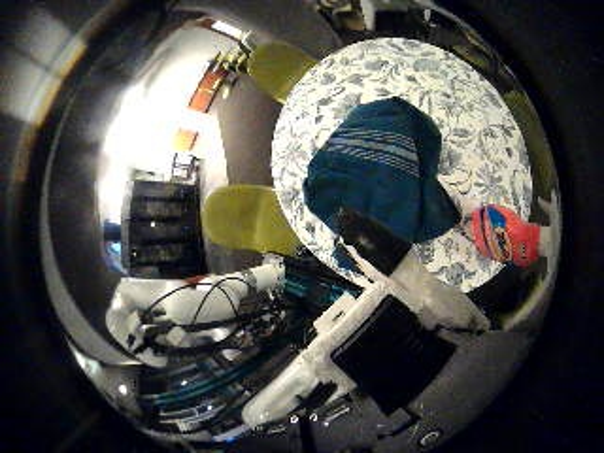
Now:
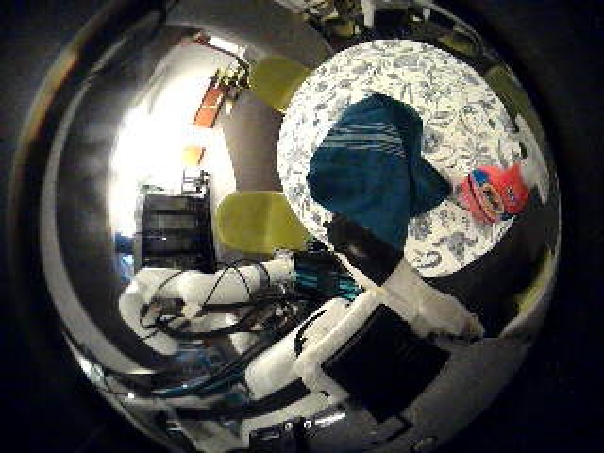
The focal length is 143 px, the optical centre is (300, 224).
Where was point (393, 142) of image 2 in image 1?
[408, 157]
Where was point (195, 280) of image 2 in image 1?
[182, 298]
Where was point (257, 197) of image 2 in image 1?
[248, 193]
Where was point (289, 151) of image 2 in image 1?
[285, 149]
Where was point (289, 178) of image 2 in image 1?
[283, 179]
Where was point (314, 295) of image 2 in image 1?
[303, 303]
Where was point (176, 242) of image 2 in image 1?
[164, 230]
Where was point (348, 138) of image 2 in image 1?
[356, 144]
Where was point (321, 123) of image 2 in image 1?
[325, 121]
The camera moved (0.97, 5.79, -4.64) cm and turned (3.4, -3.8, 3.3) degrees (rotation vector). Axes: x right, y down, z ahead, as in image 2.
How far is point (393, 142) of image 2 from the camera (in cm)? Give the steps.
Match in image 1: (408, 157)
Lens distortion: too large to triangulate
Depth by eye ≈ 27.6 cm
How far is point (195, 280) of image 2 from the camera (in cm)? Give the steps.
Match in image 1: (182, 298)
Lens distortion: too large to triangulate
Depth by eye ≈ 28.5 cm
